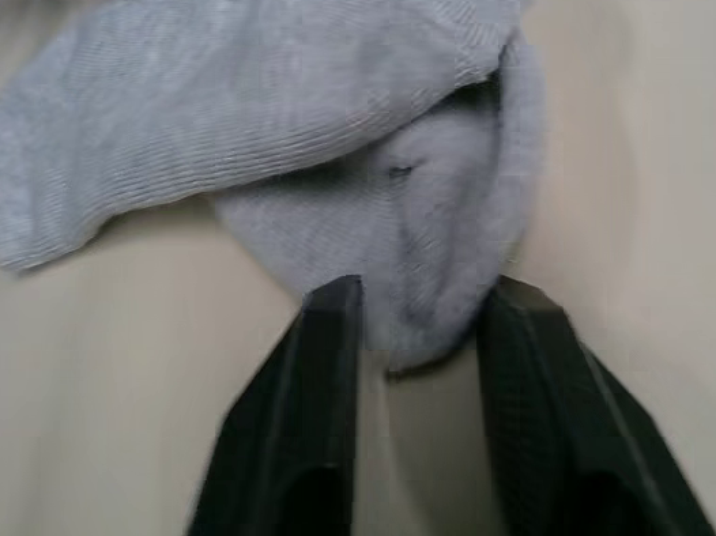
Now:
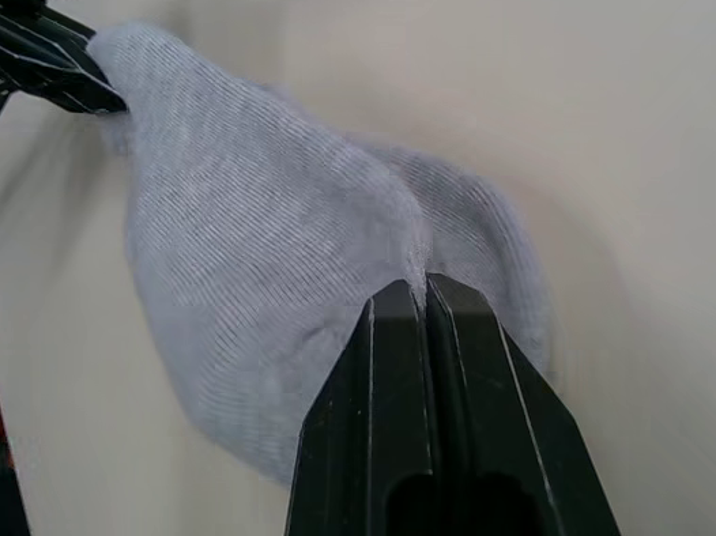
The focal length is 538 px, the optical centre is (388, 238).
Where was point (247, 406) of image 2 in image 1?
moved
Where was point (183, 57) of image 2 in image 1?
out of view
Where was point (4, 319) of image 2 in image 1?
out of view
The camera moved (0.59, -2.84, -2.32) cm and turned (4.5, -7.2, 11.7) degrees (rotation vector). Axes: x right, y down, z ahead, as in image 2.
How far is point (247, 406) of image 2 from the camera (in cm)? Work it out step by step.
Same point in image 1: it moved, so can't triangulate
Estimated depth ≈ 12.0 cm
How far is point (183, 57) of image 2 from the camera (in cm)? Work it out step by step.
Same point in image 1: out of view, so can't triangulate
Estimated depth ≈ 15.4 cm
